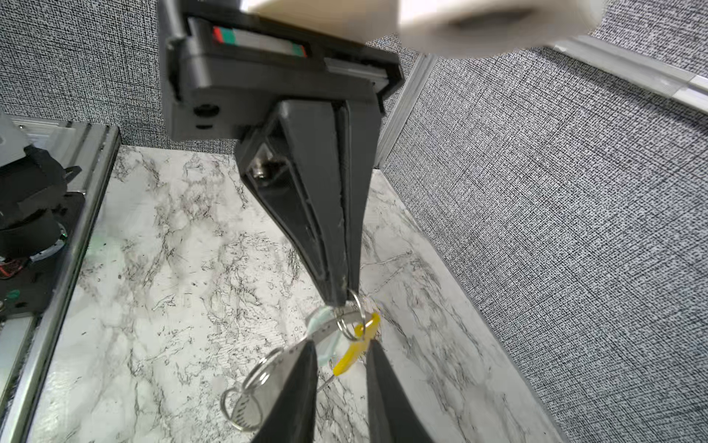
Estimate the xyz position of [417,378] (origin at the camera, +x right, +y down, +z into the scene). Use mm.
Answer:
(125, 263, 417)

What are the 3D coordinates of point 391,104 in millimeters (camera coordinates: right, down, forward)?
(155, -326, 803)

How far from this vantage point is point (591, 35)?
413mm

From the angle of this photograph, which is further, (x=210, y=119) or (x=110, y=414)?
(x=110, y=414)

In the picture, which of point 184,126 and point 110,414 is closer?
point 184,126

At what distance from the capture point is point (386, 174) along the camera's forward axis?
89.5 centimetres

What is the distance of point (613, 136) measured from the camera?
41.5 cm

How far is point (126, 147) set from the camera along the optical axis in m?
0.533

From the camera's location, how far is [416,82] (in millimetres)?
754

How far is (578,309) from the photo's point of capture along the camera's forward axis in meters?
0.459

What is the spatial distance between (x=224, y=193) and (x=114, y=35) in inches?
13.12

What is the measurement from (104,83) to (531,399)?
40.52 inches

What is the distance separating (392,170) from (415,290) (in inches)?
17.47

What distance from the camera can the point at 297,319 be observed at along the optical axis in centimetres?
41.3

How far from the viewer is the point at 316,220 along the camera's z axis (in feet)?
0.328

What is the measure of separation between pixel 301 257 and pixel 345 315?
3.3cm

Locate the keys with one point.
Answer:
[248, 412]

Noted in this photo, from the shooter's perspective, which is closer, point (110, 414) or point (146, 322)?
point (110, 414)
